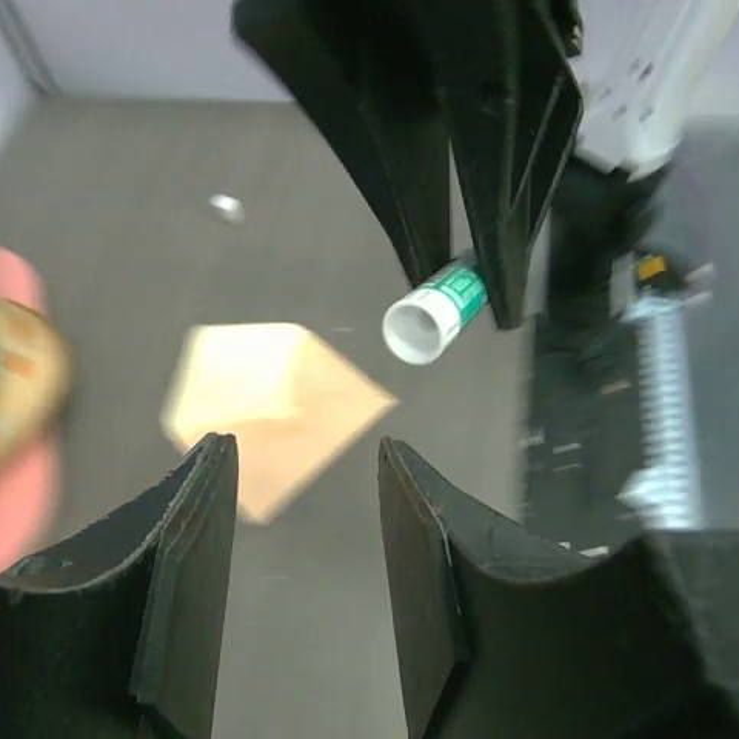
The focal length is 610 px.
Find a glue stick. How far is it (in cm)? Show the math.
Location: (430, 316)
Edge pixels: (419, 287), (454, 336)
Size in the image = √((454 - 419)² + (336 - 287)²) = 60 px
Real size ≈ 1.7 cm
Distance from the camera = focal length · real size / size in the image = 610 · 1.7 / 60 = 17.3 cm
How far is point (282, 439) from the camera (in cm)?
52.2
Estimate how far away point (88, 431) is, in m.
0.549
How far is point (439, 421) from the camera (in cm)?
51.8
